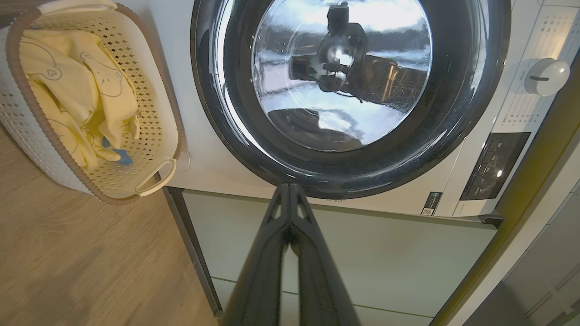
[INFO] the point at (300, 131) depth value (m): 0.44
[INFO] proximity winner the point at (116, 285) vs the point at (106, 69): point at (106, 69)
[INFO] estimated depth of the point at (263, 65) (m): 0.41
[INFO] the point at (385, 29) camera range (m): 0.34
[INFO] the point at (152, 255) vs the point at (276, 21) closest: point at (276, 21)
